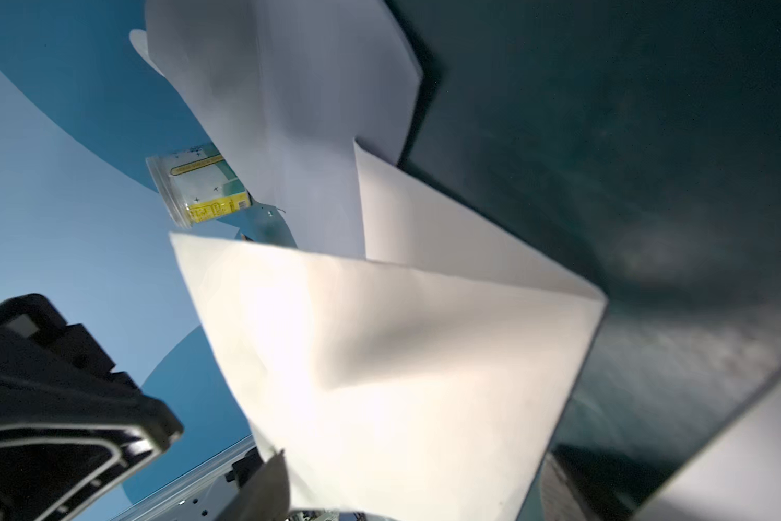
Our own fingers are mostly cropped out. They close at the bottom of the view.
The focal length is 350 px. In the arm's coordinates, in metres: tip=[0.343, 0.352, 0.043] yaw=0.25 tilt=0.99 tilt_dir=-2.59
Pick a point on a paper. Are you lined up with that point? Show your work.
Paper: at (454, 400)
Going straight down, the gripper lands at: (469, 434)
Offset right in the picture ≈ -0.007 m
Offset up in the picture ≈ 0.010 m
Picture right, in the arm's axes = (cos(yaw), sin(yaw)) = (cos(0.25), sin(0.25)) = (0.969, 0.247)
Picture up, in the arm's axes = (-sin(yaw), cos(yaw)) = (-0.247, 0.969)
Move = offset right × picture right + offset up × picture up = -0.007 × (0.969, 0.247) + 0.010 × (-0.247, 0.969) = (-0.009, 0.008) m
Target = tip + move = (0.343, 0.352) + (-0.009, 0.008) = (0.334, 0.360) m
Length of the move = √((-0.009)² + 0.008²) = 0.012 m
Lined up (within 0.02 m)? 0.012 < 0.02, so yes
